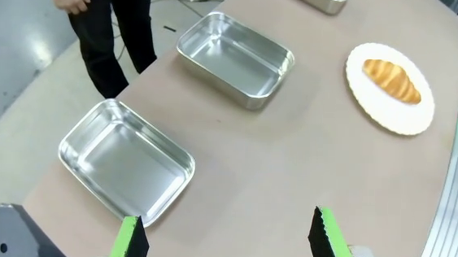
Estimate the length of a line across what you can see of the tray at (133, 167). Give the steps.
Actual size ≈ 18.4 cm
Opposite edges: (79, 121), (172, 201)
Apparent size = √((172 − 79)² + (201 − 121)²) = 123 px
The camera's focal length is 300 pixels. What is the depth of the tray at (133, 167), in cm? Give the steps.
Distance = focal length × actual size / apparent size = 300 × 18.4 / 123 = 44.9 cm
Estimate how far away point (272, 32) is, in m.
0.57
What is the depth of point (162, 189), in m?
0.43
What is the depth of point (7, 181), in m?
1.36
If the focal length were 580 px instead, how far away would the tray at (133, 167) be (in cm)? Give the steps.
Distance = focal length × actual size / apparent size = 580 × 18.4 / 123 = 86.8 cm
